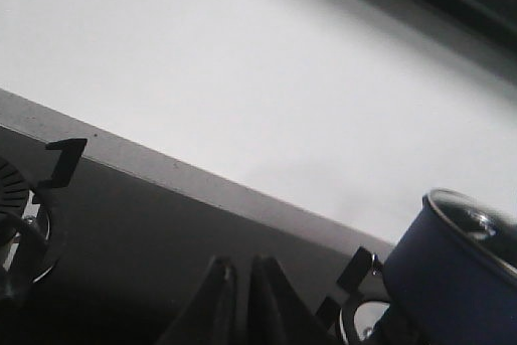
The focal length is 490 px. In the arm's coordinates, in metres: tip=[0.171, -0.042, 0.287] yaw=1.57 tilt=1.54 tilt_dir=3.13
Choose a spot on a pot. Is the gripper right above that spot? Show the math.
Pot: at (477, 297)
Going straight down, the gripper lands: below the picture
Offset right in the picture ≈ 0.217 m
Offset up in the picture ≈ 0.188 m
Picture right, in the arm's axes = (cos(yaw), sin(yaw)) = (cos(1.57), sin(1.57)) = (0.001, 1.000)
Picture up, in the arm's axes = (-sin(yaw), cos(yaw)) = (-1.000, 0.001)
Move = offset right × picture right + offset up × picture up = 0.217 × (0.001, 1.000) + 0.188 × (-1.000, 0.001) = (-0.188, 0.217) m
Target = tip + move = (0.171, -0.042) + (-0.188, 0.217) = (-0.017, 0.175) m
Length of the move = √((-0.188)² + 0.217²) = 0.287 m
Lined up (within 0.02 m)? 0.287 ≥ 0.02, so no
